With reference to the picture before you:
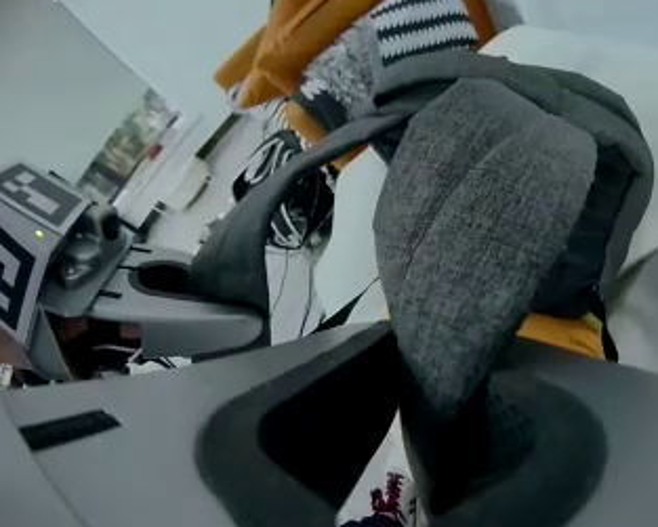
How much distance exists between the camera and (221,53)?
2256 millimetres

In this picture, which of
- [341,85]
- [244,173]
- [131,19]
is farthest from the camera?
[131,19]

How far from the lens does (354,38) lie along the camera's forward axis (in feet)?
1.90

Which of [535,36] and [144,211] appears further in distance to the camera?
[144,211]

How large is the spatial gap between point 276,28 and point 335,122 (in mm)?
332

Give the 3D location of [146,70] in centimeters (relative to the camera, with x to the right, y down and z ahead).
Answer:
(-156.9, -141.6, 218.0)

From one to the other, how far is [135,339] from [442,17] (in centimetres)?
82.0

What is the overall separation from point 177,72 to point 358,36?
2.37 meters

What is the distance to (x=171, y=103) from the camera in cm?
240.9

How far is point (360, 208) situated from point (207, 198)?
1.89 m

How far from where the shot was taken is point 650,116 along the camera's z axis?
0.674ft

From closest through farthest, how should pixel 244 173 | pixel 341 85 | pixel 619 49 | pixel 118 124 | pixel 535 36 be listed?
1. pixel 619 49
2. pixel 535 36
3. pixel 341 85
4. pixel 244 173
5. pixel 118 124

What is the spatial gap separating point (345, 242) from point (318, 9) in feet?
1.78

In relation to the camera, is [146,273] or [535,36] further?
[535,36]

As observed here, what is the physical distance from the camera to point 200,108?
8.211 ft

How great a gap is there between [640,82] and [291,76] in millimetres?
674

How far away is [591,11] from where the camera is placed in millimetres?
247

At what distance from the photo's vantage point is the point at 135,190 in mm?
2647

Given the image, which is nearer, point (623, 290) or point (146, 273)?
point (146, 273)

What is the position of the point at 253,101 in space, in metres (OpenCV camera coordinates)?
(-0.251, -0.473, 0.892)

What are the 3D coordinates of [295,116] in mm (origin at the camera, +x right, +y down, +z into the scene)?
(-86, -317, 658)

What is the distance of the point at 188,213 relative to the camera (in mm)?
2406

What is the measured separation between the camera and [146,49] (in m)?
2.08
